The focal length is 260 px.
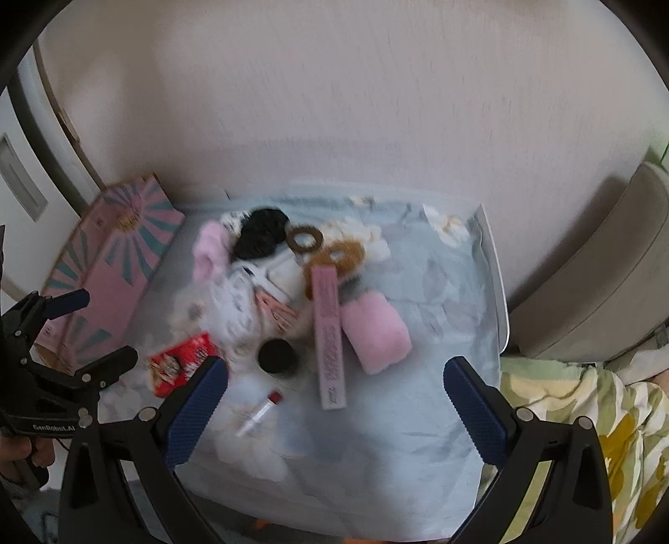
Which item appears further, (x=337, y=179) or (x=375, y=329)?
(x=337, y=179)

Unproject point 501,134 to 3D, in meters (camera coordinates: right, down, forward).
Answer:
(0.185, -0.167, 0.202)

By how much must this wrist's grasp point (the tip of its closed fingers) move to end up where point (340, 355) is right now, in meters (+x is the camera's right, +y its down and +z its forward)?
(0.004, 0.024, 0.088)

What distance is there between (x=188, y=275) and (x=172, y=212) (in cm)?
13.5

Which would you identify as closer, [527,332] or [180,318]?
[180,318]

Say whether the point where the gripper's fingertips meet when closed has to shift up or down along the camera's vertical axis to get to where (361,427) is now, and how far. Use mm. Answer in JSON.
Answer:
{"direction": "down", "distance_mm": 90}

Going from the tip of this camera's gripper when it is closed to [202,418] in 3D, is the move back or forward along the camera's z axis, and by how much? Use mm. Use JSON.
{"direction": "back", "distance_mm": 50}

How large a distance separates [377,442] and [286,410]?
0.288ft

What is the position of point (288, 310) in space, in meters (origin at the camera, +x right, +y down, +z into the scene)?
(-0.048, 0.026, 0.264)

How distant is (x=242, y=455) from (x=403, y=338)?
0.191m

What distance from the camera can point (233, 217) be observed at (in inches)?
12.73

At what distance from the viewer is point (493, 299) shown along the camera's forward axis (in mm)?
238

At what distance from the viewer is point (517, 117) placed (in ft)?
0.579

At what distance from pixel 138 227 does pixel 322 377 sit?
0.322 m

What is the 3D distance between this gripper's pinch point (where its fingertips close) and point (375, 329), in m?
0.107

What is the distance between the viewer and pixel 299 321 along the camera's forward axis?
0.845 ft

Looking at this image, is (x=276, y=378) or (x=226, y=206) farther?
(x=226, y=206)

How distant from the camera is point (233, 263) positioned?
294mm

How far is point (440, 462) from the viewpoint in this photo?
17.8cm

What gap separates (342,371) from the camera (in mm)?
215

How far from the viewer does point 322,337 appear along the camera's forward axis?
0.218m

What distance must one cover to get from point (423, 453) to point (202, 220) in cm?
40.9

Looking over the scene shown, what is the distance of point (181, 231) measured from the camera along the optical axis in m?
0.342

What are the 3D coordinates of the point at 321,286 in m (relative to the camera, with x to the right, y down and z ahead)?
(-0.012, 0.001, 0.224)

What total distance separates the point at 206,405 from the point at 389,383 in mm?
176
